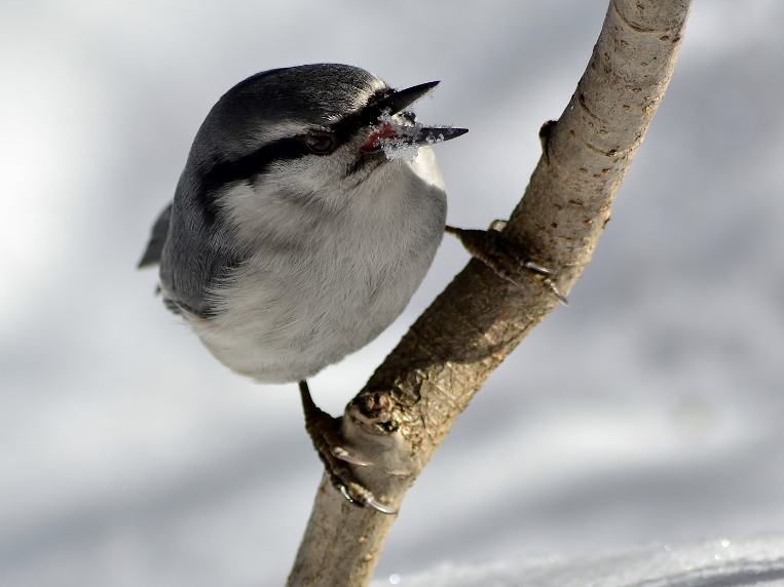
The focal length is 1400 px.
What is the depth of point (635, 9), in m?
0.211
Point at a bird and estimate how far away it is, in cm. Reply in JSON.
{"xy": [308, 230], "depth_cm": 23.8}
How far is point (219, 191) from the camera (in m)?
0.242
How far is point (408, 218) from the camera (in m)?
0.245
